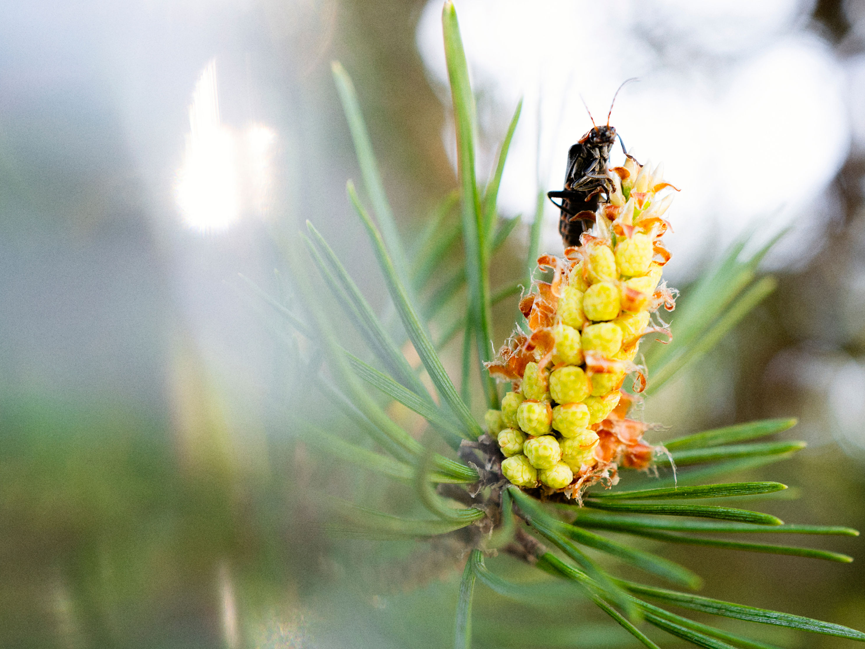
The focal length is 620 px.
the insect located at (587, 179) range from camera (m): 0.055
pixel (9, 488) range from camera (m): 0.049
the pine pollen cone located at (587, 346) range from camera (m): 0.050
pixel (180, 151) range from camera (m): 0.063
